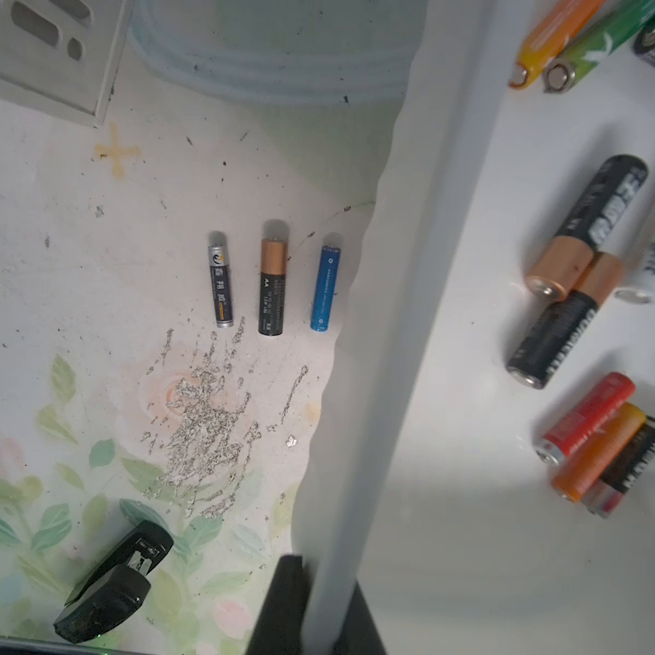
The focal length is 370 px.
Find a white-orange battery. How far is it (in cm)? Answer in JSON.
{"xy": [616, 435], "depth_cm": 19.3}
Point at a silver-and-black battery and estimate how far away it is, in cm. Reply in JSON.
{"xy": [216, 251], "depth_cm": 19.8}
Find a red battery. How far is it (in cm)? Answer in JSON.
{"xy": [616, 387], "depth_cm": 18.9}
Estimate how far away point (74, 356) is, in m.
0.232
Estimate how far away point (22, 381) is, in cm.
24.0
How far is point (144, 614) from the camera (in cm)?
30.8
